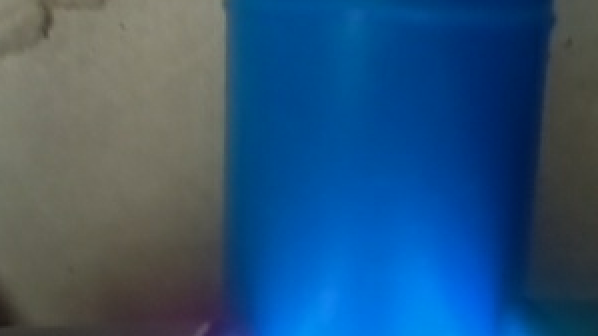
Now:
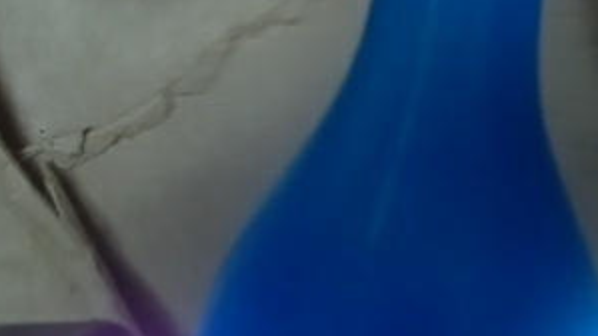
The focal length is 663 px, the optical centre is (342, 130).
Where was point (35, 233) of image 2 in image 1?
out of view
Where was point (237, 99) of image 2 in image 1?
[144, 20]
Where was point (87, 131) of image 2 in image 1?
out of view
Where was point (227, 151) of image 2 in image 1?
[124, 96]
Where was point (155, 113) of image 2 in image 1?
[23, 30]
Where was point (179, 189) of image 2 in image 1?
[50, 146]
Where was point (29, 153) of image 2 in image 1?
out of view
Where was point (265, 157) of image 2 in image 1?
[178, 110]
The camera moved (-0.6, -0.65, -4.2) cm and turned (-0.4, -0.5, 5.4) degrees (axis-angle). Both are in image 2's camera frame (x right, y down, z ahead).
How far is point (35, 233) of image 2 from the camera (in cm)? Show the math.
Match in image 1: out of view, so can't triangulate
Depth ≈ 12.9 cm
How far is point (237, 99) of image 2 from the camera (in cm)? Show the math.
Match in image 1: (144, 20)
Lens distortion: small
Without the rotation = (144, 20) rotated by (0.4, 0.5, -5.4) degrees = (140, 34)
Disparity in x = 140 - 237 = -97 px
Pixels from centre = 140 - 342 = -202 px
Depth = (focal length · move right - pixels from centre · move ahead) / disparity = (663 · (-0.6) - (-202) · (-4.2)) / (-97) = (-397.8 - 848.4) / (-97) = -1246.2 / (-97) = 12.8 cm
